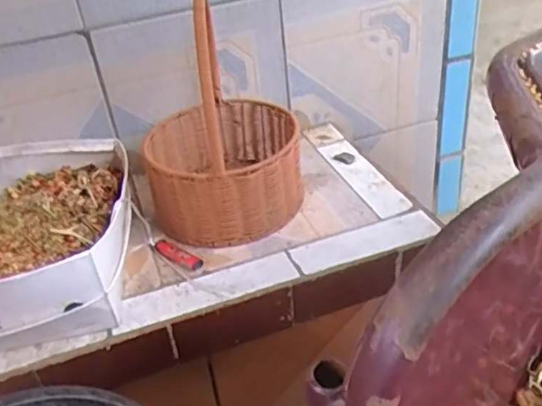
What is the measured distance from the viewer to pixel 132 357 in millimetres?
680

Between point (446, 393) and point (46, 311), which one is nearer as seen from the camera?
point (446, 393)

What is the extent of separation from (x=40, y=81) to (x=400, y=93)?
2.047ft

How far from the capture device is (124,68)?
0.87 m

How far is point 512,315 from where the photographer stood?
383 millimetres

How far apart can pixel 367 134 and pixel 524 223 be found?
90.1cm

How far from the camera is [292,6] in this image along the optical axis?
90.9cm

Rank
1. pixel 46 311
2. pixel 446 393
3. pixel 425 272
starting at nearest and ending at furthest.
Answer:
pixel 425 272, pixel 446 393, pixel 46 311

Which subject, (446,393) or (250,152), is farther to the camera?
(250,152)

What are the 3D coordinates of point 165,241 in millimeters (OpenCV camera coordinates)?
(-146, 54, 794)

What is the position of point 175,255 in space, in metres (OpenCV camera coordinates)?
(-0.128, 0.070, 0.765)

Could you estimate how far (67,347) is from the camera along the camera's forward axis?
2.169 feet

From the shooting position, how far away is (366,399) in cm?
21.3

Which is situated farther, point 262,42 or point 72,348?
point 262,42

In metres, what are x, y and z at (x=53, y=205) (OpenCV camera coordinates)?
(-0.276, 0.003, 0.722)

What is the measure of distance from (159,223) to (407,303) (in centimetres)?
65.3

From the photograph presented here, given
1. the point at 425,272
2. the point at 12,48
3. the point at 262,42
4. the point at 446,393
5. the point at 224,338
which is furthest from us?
the point at 262,42

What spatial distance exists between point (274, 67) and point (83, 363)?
0.56 metres

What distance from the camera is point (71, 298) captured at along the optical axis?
62.7 cm

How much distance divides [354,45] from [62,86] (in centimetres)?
48.2

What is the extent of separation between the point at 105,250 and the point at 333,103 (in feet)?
1.79

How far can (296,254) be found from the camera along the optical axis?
760 millimetres

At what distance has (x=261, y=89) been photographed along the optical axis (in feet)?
3.19
